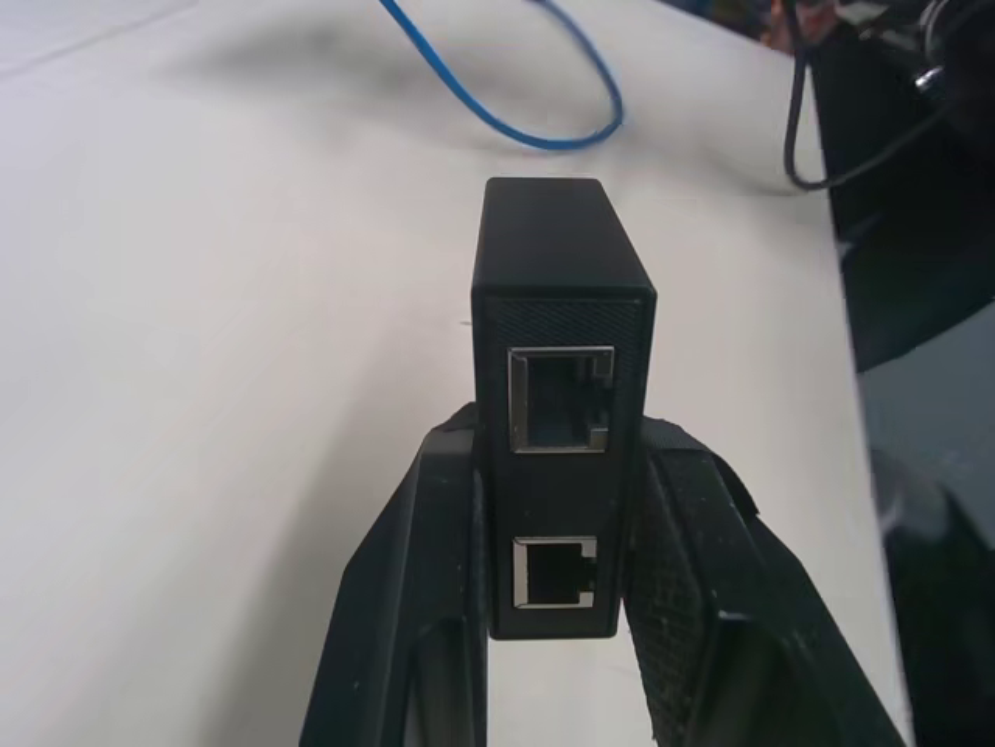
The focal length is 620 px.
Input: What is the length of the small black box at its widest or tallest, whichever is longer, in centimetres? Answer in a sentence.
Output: From one end to the other, the small black box is roughly 7.3 cm.
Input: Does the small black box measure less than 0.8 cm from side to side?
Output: No
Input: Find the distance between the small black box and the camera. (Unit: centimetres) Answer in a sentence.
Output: From the lens, the small black box is about 7.1 cm away.
